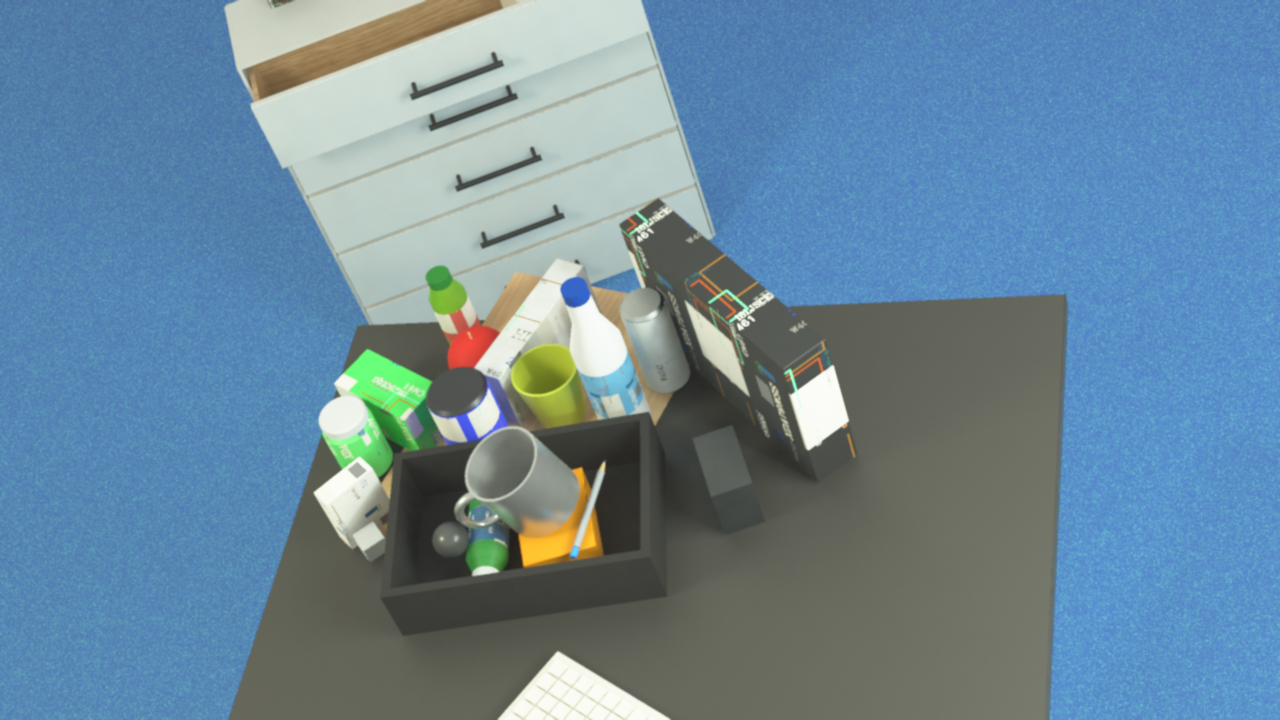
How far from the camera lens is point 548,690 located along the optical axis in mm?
2187

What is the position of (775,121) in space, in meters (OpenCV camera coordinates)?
(0.257, -0.452, 3.952)

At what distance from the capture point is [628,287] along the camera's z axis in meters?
3.76

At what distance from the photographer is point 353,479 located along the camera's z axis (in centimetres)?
235.0

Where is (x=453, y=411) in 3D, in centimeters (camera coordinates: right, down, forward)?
(-21.0, 5.8, 235.0)

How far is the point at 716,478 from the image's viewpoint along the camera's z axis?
7.360 feet

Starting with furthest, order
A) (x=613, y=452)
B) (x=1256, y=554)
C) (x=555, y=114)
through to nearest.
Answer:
(x=555, y=114) → (x=1256, y=554) → (x=613, y=452)

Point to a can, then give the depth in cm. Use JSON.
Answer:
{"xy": [464, 405], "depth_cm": 235.1}

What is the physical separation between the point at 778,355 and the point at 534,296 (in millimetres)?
413

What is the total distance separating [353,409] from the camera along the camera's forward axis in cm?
240.9

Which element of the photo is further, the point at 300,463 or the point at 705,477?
the point at 300,463

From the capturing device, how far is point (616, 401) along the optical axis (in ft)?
7.73

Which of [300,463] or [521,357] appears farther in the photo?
[300,463]

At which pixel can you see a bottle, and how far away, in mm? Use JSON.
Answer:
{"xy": [450, 302], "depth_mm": 2503}

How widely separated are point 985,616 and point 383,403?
0.75m

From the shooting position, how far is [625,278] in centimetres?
377.7

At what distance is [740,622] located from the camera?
2200 mm

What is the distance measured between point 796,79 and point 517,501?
1.98m

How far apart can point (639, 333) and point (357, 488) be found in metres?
0.36
